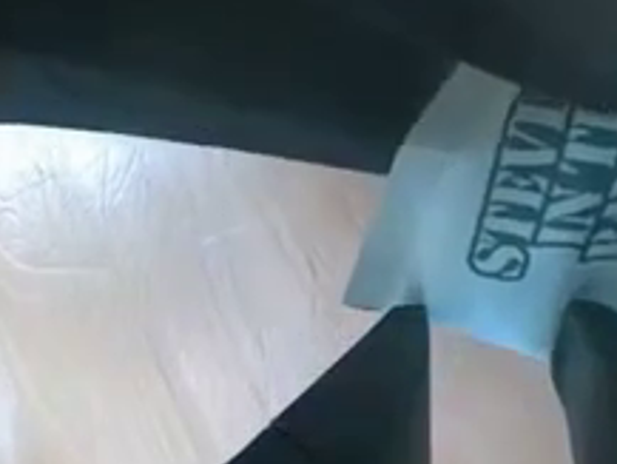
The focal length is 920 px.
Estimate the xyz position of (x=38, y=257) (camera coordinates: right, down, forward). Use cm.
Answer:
(-5.2, 0.5, 18.9)

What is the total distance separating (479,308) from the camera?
0.102 meters

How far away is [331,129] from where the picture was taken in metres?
0.094

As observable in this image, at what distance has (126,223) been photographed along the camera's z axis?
167 millimetres

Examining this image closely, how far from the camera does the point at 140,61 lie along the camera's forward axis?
87 mm

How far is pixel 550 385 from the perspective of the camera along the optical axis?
0.349 feet

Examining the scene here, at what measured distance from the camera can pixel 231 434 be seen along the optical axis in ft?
0.485

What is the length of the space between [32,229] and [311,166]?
0.078 metres

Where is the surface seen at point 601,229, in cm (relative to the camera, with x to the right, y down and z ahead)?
(3.1, 0.0, 9.4)

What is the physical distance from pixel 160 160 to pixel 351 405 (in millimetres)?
89

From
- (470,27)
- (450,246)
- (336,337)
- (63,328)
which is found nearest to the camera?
(470,27)

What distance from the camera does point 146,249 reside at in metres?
0.163

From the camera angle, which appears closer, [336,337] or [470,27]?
[470,27]

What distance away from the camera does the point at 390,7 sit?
0.076m

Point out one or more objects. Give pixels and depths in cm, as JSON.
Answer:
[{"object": "sachet", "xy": [496, 271], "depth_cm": 10.0}]

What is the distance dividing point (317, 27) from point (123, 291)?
3.45 inches

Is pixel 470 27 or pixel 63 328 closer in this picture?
pixel 470 27
